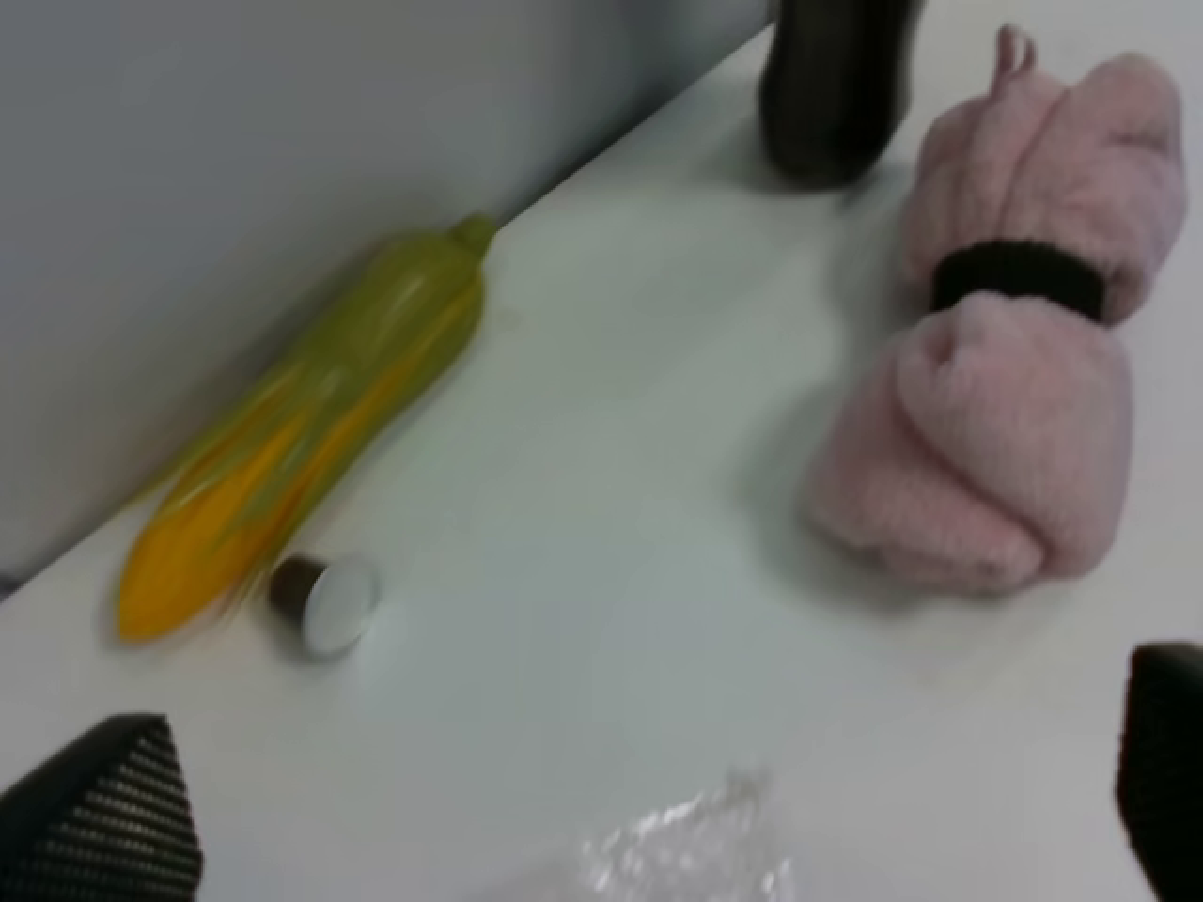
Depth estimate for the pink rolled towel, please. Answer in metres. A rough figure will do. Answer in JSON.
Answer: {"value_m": 0.36}
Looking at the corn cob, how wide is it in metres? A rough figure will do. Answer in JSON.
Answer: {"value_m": 0.05}
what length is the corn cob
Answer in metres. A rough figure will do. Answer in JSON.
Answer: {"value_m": 0.23}
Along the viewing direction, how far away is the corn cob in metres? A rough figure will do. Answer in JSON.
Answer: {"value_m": 0.43}
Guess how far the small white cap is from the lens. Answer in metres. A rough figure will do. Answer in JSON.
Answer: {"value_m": 0.41}
